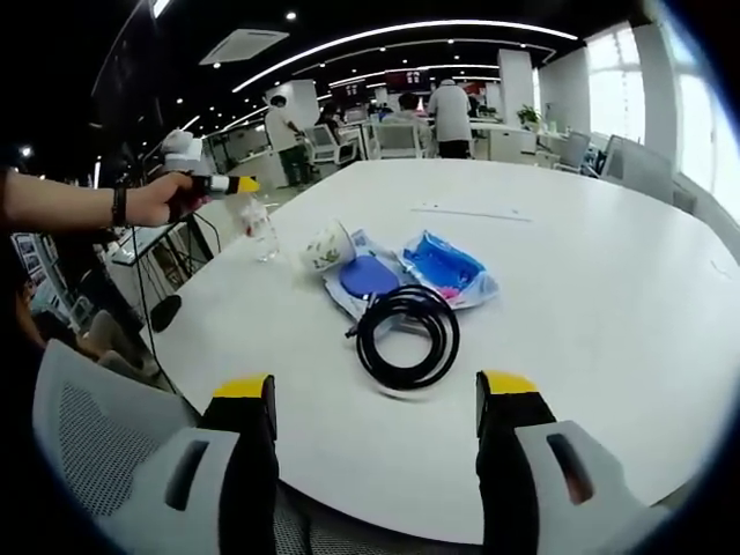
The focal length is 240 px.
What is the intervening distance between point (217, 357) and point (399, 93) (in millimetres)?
3414

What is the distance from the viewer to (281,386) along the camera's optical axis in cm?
24.8

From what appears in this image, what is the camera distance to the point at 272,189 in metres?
4.148

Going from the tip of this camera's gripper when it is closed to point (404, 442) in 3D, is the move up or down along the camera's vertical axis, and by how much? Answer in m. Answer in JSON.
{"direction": "down", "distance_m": 0.098}

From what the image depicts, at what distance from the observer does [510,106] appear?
3.686 metres

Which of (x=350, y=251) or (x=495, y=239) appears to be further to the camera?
(x=495, y=239)

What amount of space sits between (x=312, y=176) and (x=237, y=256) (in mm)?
3441

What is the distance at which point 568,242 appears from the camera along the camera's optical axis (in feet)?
1.249

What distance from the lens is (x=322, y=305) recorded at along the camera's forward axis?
35.2 cm

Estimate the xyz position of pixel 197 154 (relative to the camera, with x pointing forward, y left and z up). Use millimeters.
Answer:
(280, 282, 190)

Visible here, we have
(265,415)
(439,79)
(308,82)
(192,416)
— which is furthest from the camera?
(308,82)

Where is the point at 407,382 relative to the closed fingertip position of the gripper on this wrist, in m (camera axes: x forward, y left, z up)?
(0.104, -0.023, -0.056)

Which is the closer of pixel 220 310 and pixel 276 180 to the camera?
pixel 220 310

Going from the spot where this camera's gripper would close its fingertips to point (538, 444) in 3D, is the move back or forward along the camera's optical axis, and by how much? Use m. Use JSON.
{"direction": "back", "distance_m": 0.083}

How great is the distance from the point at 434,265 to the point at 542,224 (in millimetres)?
323

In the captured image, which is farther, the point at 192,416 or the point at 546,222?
the point at 546,222

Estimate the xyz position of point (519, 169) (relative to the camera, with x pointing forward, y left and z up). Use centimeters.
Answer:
(80.7, -59.5, 42.6)

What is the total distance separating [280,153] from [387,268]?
12.380 ft

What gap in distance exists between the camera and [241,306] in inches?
14.78

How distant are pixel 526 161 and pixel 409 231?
9.858ft

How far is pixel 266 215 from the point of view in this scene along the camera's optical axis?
454mm

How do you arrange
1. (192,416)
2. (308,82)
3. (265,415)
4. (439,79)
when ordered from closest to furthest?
1. (265,415)
2. (192,416)
3. (439,79)
4. (308,82)

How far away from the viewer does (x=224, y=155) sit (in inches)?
177.05

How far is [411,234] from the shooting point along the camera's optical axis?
482mm

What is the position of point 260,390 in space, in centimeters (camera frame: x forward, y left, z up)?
(8.6, 4.7, -4.9)

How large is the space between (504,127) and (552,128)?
76.9 centimetres

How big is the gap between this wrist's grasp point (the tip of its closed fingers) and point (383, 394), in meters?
0.122
